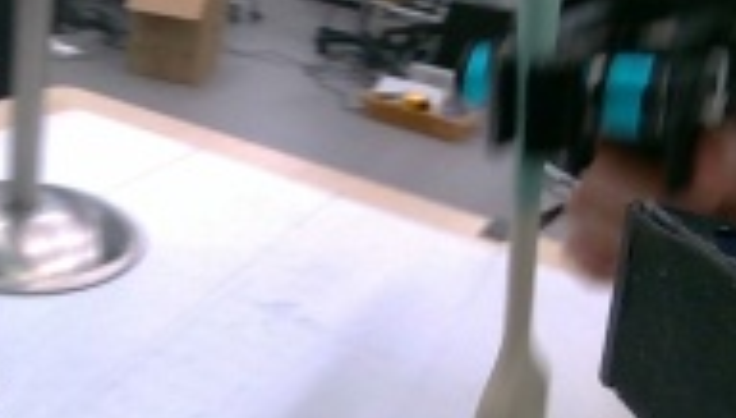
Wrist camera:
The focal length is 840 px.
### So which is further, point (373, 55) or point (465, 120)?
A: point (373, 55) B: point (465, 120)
A

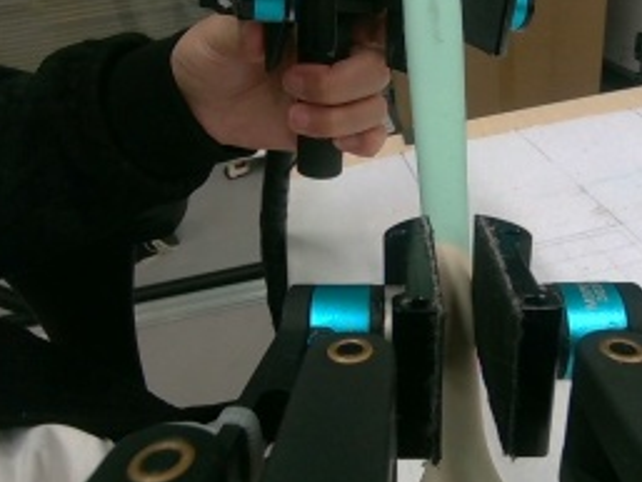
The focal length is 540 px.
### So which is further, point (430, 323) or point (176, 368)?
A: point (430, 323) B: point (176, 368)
B

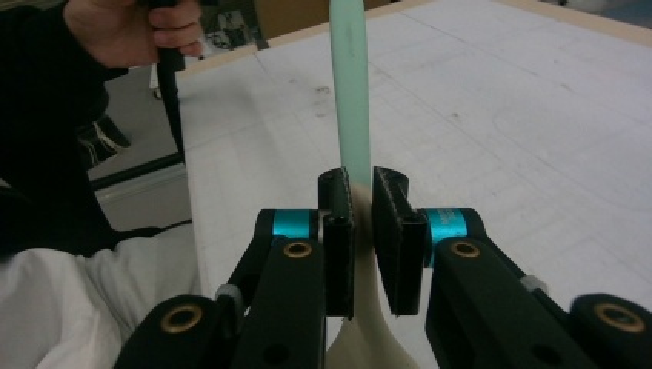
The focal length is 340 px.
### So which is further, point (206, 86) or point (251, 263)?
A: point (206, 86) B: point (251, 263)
A

